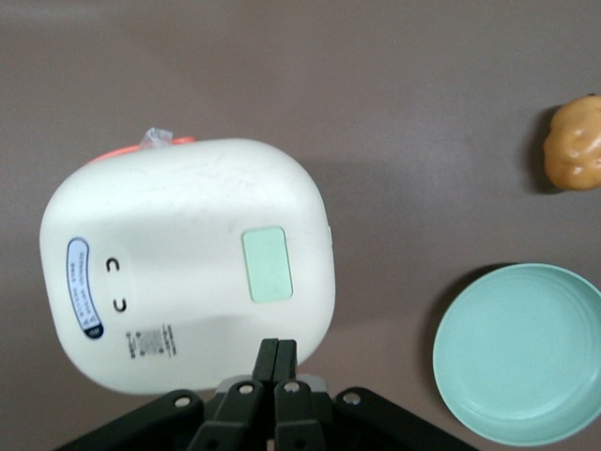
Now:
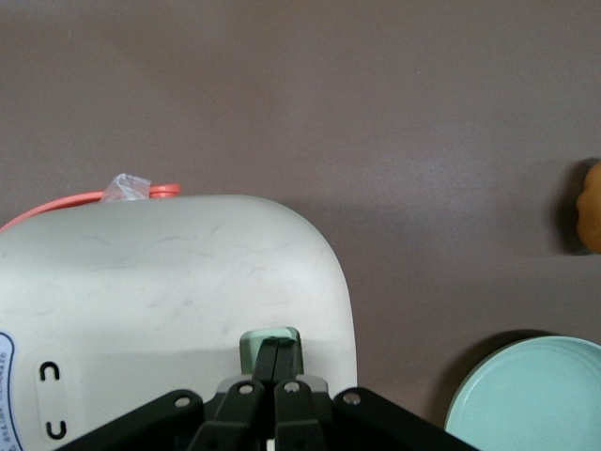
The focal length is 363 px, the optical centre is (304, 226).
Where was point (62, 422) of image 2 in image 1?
[123, 300]
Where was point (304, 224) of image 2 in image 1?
[286, 155]
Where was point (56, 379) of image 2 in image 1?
[117, 270]
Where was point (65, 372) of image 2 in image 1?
[123, 265]
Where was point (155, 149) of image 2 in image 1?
[175, 126]
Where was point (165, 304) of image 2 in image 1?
[188, 213]
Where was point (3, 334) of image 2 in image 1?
[81, 239]
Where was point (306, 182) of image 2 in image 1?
[303, 145]
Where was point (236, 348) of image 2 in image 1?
[239, 242]
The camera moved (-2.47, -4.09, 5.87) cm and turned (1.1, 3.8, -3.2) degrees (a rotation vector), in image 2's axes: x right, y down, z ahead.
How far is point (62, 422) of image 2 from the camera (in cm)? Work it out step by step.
Same point in image 1: (123, 300)
Lens distortion: small
With the camera's turn undone = (123, 300) rotated by (-1.1, -3.8, 3.2) degrees = (87, 299)
Disparity in y = 299 − 422 = -123 px
Pixels from centre = 299 − 226 = 73 px
Depth = (focal length × move down − pixels from centre × move ahead) ÷ disparity = (363 × (-4.09) − 73 × 5.87) ÷ (-123) = (-1484.67 − 428.51) ÷ (-123) = -1913.18 ÷ (-123) = 15.6 cm
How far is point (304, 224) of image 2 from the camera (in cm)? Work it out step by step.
Same point in image 1: (286, 155)
Lens distortion: small
With the camera's turn undone = (286, 155) rotated by (-1.1, -3.8, 3.2) degrees = (266, 160)
Disparity in y = 160 − 224 = -64 px
Pixels from centre = 160 − 226 = -66 px
Depth = (focal length × move down − pixels from centre × move ahead) ÷ disparity = (363 × (-4.09) − (-66) × 5.87) ÷ (-64) = (-1484.67 − (-387.42)) ÷ (-64) = -1097.25 ÷ (-64) = 17.1 cm
